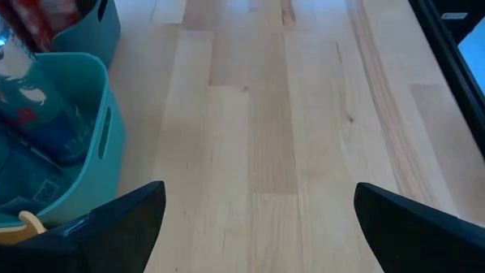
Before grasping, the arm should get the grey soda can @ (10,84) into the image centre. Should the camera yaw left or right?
left
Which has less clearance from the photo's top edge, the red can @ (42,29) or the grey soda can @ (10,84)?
the red can
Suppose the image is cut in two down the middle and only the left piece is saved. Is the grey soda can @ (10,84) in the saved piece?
yes
